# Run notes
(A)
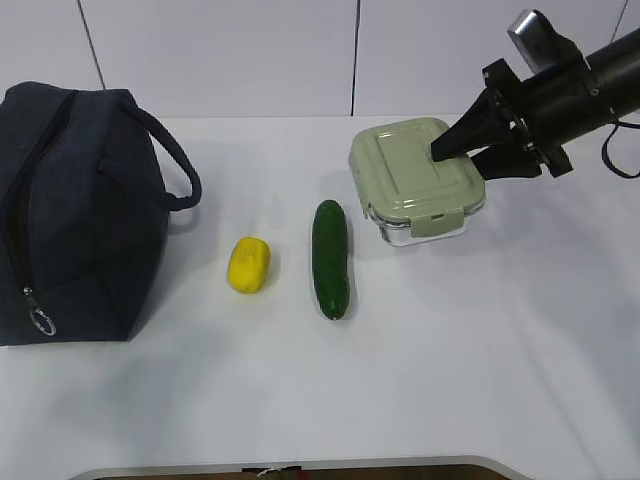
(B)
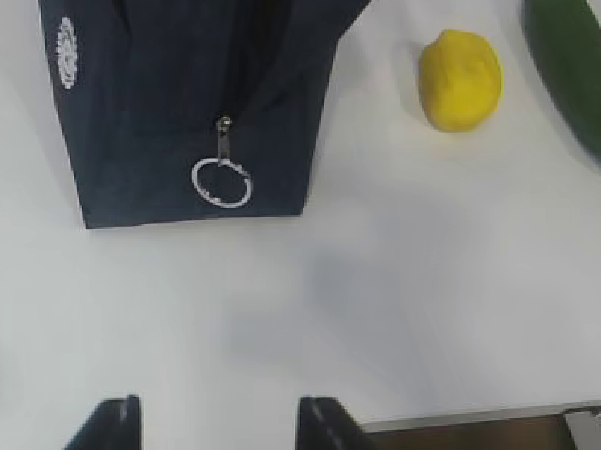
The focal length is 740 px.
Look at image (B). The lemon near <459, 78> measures 1.9 in across.
